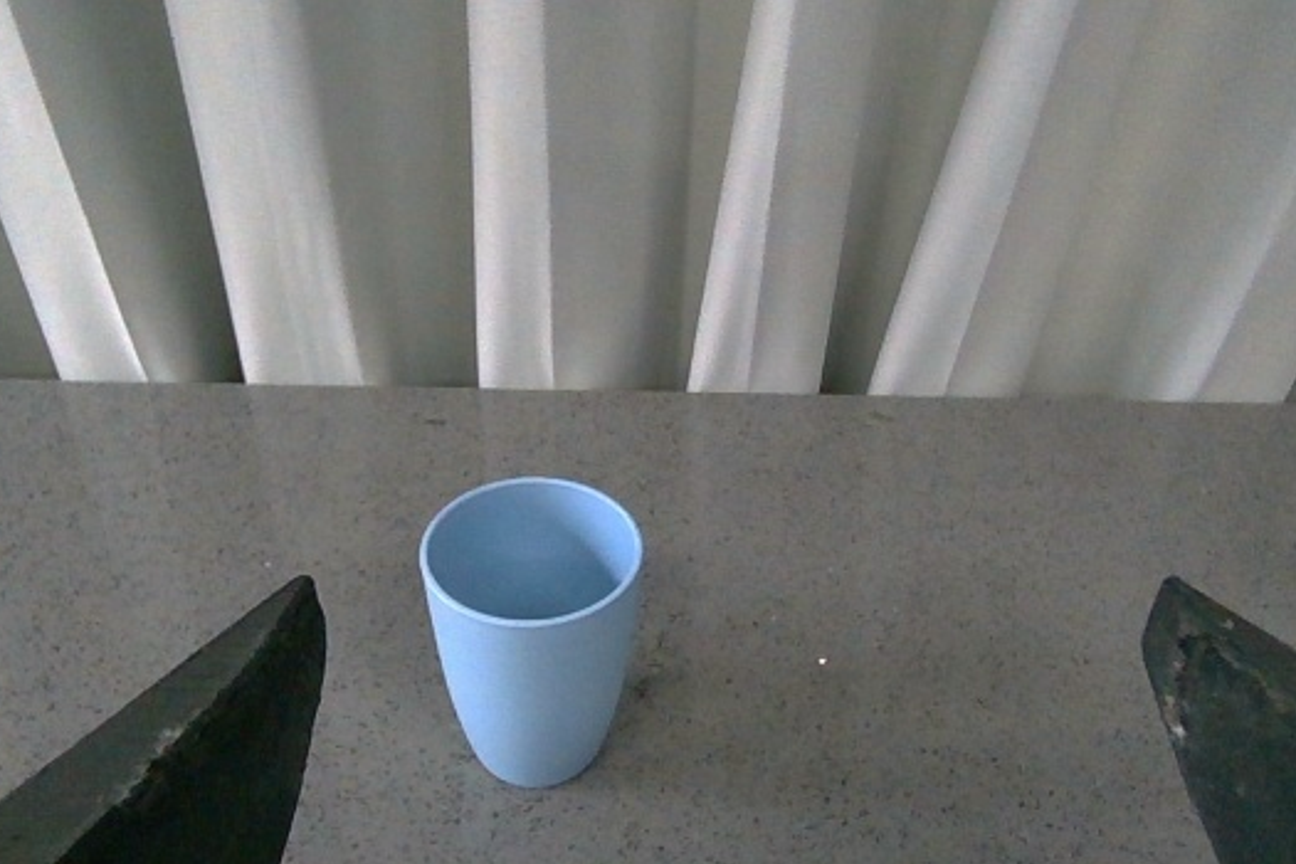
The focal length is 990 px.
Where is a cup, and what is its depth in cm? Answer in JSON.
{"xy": [534, 640], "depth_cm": 31.7}
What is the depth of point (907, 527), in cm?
53.0
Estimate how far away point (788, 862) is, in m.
0.361
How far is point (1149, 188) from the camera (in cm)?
58.1
